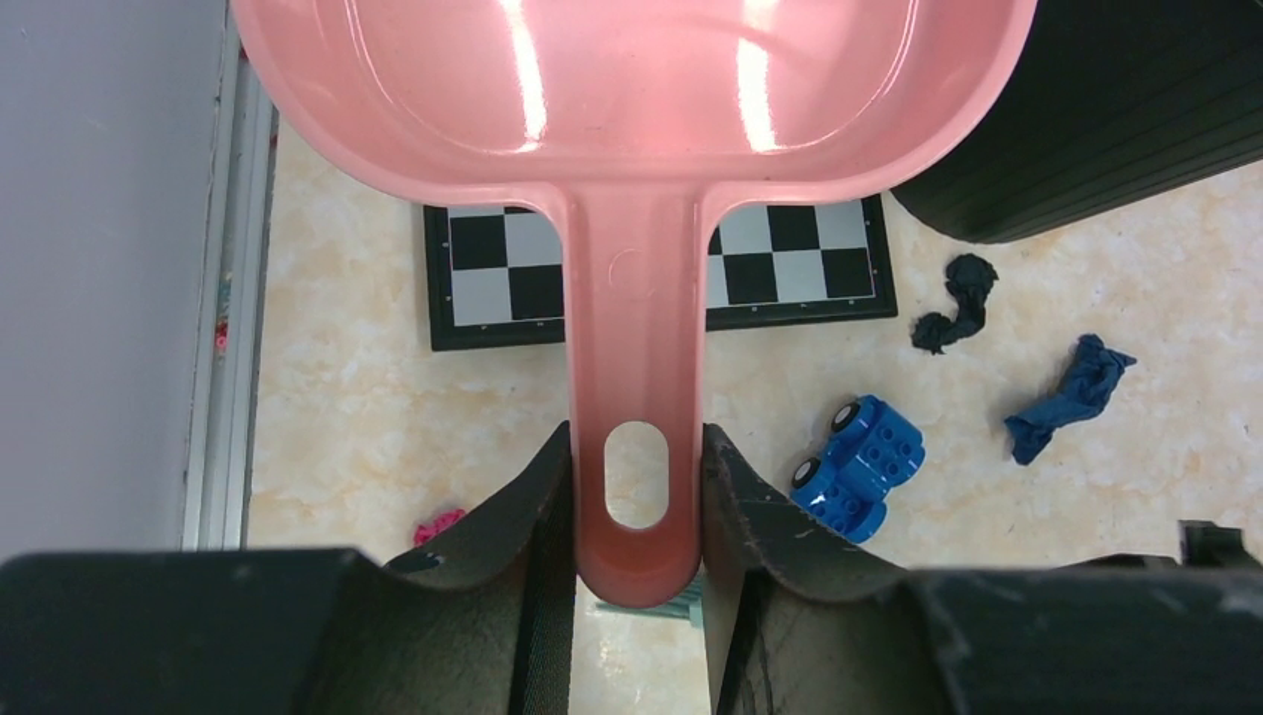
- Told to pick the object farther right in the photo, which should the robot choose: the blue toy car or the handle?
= the blue toy car
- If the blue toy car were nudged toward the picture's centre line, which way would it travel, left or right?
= left
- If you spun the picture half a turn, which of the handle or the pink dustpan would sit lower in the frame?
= the pink dustpan
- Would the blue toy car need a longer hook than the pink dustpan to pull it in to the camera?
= yes
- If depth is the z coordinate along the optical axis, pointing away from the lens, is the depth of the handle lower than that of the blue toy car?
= yes
